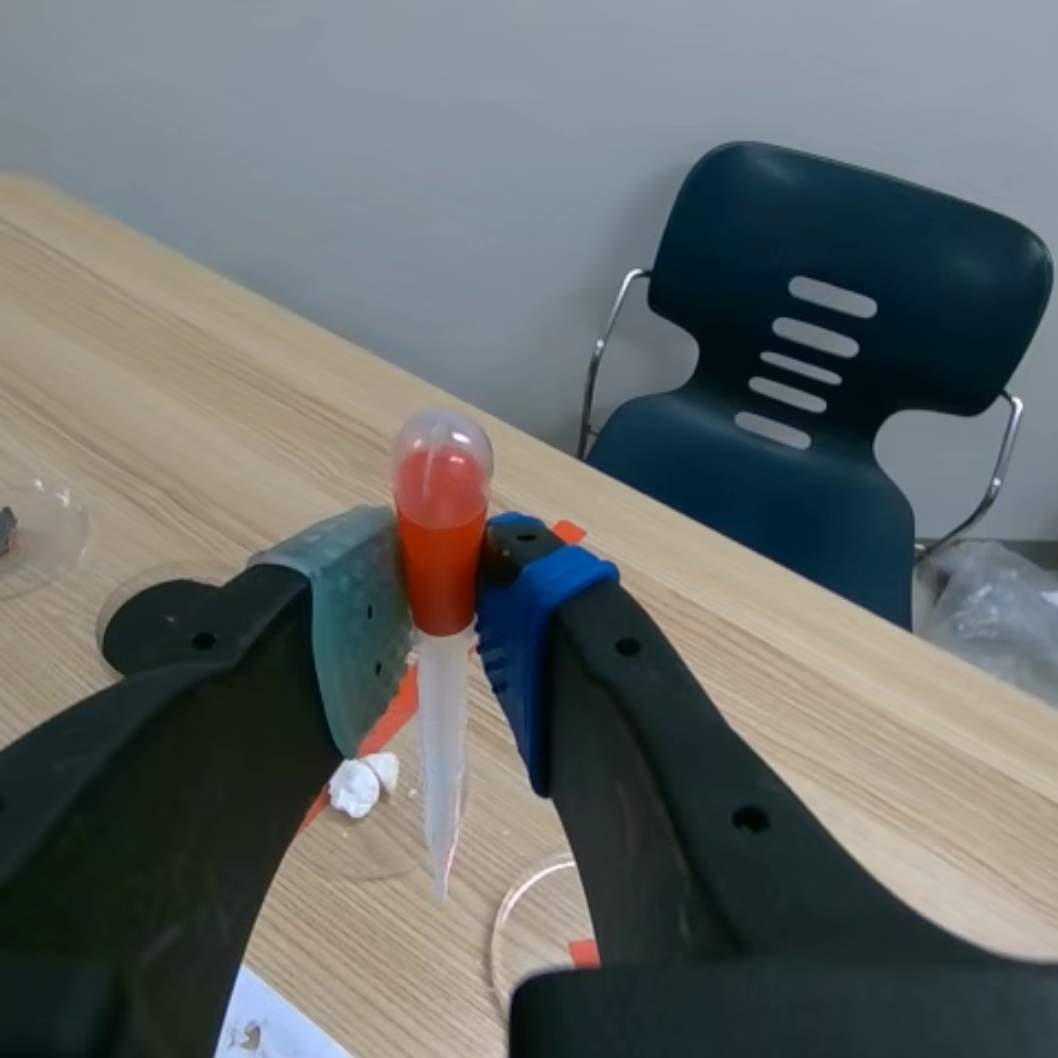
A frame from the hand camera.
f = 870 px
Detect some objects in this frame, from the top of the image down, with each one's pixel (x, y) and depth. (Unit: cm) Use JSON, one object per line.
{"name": "dark blue chair", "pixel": [823, 300], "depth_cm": 106.2}
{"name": "clear petri dish", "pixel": [150, 602], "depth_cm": 46.0}
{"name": "black round disc", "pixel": [153, 613], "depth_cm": 45.5}
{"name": "white crumpled ball", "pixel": [355, 787], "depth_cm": 39.0}
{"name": "clear petri dish", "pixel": [389, 843], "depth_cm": 38.8}
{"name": "clear petri dish", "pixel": [543, 922], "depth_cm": 37.3}

